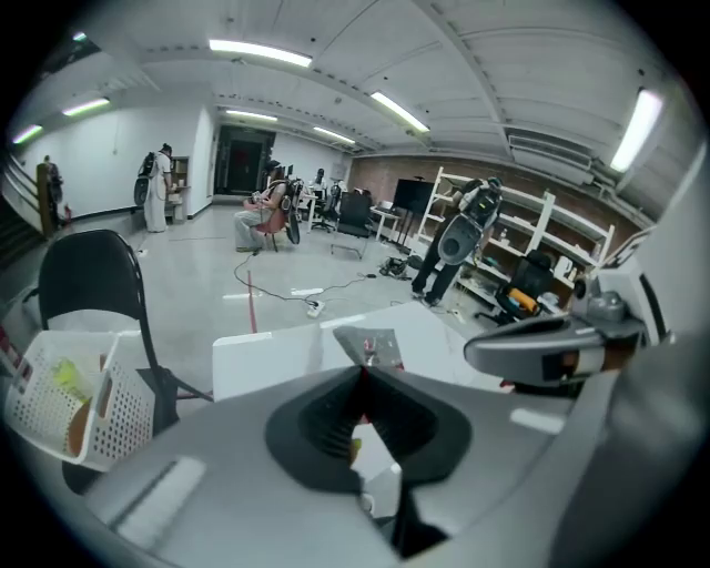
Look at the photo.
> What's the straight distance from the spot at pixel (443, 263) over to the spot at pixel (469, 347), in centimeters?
337.3 centimeters
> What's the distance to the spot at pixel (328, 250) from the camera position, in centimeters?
267.8 centimeters
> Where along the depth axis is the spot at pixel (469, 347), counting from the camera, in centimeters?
11.8 centimeters
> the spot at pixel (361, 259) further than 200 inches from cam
no
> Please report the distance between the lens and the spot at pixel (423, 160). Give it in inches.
141.0 inches
